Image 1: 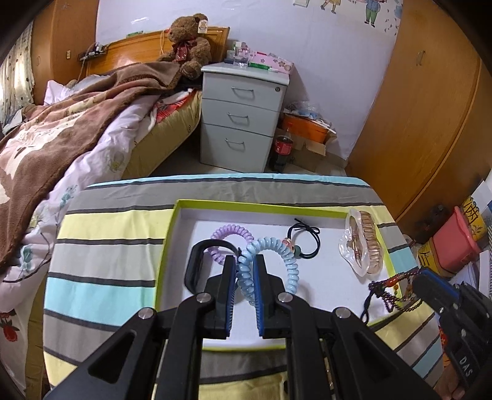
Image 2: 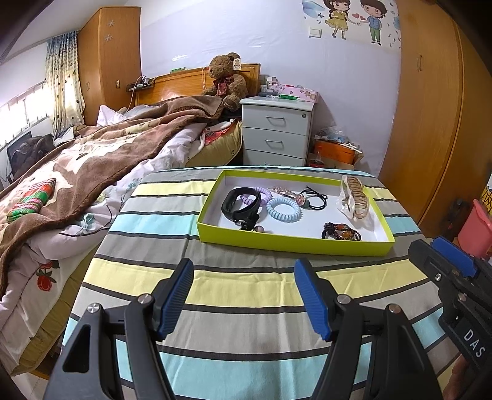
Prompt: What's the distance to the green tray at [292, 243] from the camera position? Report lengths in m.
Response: around 0.22 metres

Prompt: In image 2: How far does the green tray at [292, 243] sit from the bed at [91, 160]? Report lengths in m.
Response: around 0.82 metres

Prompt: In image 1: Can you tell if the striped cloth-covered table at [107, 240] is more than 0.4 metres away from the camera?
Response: nope

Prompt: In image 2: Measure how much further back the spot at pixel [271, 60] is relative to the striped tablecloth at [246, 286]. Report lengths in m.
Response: around 0.87 metres

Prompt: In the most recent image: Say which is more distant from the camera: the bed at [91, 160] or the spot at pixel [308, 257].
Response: the bed at [91, 160]

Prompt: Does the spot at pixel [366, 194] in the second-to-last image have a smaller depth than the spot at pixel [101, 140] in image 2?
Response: yep

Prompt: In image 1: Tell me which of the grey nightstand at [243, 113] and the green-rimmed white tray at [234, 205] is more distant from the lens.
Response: the grey nightstand

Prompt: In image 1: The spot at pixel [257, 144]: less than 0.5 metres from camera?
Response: nope

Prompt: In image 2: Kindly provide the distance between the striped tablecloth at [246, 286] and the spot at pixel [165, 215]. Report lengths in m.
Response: around 0.18 metres

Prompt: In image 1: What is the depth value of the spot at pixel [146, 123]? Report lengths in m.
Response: around 0.58 metres

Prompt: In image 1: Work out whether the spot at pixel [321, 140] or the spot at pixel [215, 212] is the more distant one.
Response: the spot at pixel [321, 140]

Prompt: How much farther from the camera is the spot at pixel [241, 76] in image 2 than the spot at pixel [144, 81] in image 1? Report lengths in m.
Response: 0.40 metres

